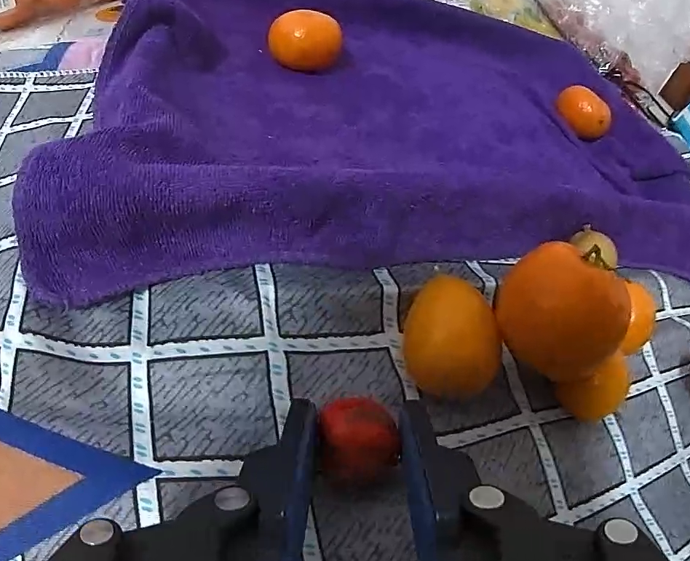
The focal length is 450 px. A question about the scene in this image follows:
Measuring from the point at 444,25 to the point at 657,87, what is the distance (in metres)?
0.521

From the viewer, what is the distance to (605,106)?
26.5 cm

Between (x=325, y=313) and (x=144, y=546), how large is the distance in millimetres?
96

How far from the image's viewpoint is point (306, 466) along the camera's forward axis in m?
0.092

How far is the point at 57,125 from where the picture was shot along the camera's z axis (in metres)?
0.166

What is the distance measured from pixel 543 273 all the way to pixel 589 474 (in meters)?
0.081

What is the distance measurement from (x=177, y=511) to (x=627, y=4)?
48.8cm

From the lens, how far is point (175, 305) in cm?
13.4

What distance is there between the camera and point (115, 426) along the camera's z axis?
0.350 ft

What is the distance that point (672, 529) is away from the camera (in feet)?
0.402

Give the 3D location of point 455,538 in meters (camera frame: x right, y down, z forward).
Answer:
(0.019, 0.044, 0.066)

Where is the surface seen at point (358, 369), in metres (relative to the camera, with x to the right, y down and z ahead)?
(0.004, 0.028, 0.139)

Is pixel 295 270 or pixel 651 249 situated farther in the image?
pixel 651 249

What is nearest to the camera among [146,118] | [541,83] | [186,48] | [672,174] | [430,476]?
[430,476]

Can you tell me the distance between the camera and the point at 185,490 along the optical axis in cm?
10.1

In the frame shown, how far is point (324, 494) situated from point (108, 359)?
74 mm

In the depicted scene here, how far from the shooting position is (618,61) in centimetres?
34.1

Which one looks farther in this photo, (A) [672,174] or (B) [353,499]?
(A) [672,174]

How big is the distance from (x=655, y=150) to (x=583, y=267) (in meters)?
0.225

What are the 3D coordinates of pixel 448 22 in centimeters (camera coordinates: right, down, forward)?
(7.6, -19.5, 29.0)

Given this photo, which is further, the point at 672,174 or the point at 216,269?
the point at 672,174

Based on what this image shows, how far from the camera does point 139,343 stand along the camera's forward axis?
0.124 metres

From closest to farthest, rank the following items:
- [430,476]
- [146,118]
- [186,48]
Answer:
[430,476] → [146,118] → [186,48]
